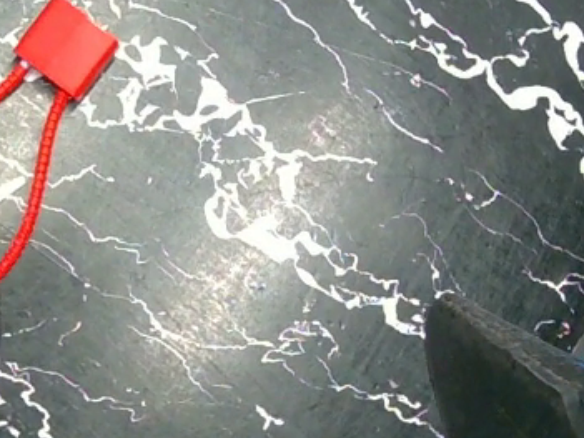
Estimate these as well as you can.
Q1. how wide the red block at 65,47 is? Reply in plain English.
A1. Best guess: 3.3cm.

Q2. Give me the depth of the red block at 65,47. Reply in plain English.
A2. Around 29.6cm.

